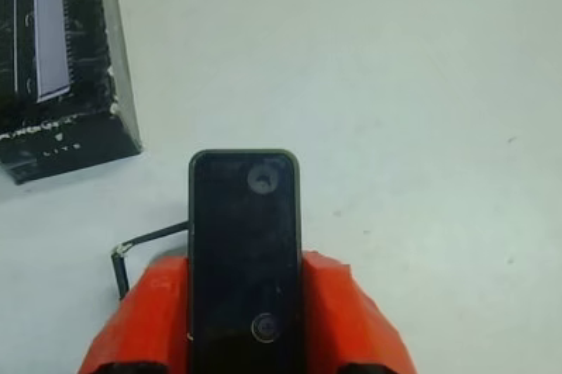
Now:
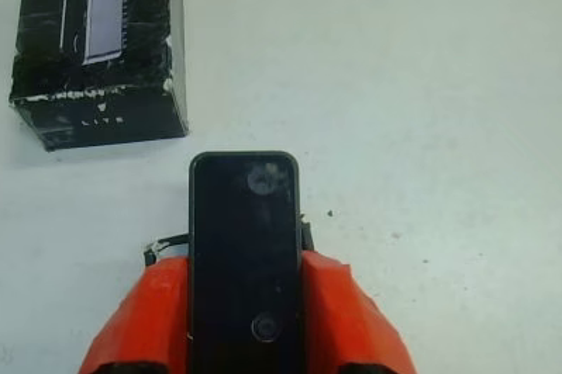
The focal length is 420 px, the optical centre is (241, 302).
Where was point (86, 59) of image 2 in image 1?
[39, 98]
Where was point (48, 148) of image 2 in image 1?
[17, 181]
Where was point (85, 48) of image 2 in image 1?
[37, 88]
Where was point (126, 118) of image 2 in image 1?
[82, 144]
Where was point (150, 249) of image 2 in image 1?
[115, 252]
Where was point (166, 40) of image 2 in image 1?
[108, 70]
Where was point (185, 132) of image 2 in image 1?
[139, 150]
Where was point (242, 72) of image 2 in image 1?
[184, 89]
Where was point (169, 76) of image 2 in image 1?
[114, 101]
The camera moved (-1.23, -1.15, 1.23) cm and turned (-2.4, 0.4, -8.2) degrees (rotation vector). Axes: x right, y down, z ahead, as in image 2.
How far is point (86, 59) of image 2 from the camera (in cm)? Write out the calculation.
Match in image 1: (39, 98)
Lens distortion: small
Without the rotation = (39, 98) rotated by (2.4, -0.4, 8.2) degrees = (64, 47)
Parallax in x = 64 - 86 = -22 px
Pixels from centre = 64 - 241 = -177 px
Depth = (focal length · move right - pixels from centre · move ahead) / parallax = (420 · (-1.23) - (-177) · 1.23) / (-22) = (-516.6 - (-217.71)) / (-22) = -298.89 / (-22) = 13.6 cm
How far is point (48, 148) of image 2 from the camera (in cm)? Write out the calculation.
Match in image 1: (17, 181)
Lens distortion: small
Without the rotation = (17, 181) rotated by (2.4, -0.4, 8.2) degrees = (31, 130)
Parallax in y = 130 - 148 = -18 px
Pixels from centre = 130 - 302 = -172 px
Depth = (focal length · move down - pixels from centre · move ahead) / parallax = (420 · (-1.15) - (-172) · 1.23) / (-18) = (-483 - (-211.56)) / (-18) = -271.44 / (-18) = 15.1 cm
